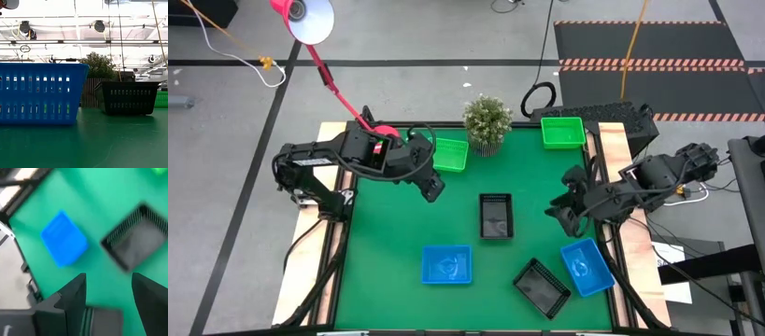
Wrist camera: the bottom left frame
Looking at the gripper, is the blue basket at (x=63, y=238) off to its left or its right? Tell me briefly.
Confirmed: left.
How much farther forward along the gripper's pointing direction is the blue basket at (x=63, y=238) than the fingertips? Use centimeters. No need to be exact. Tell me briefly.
42 cm in the pointing direction.
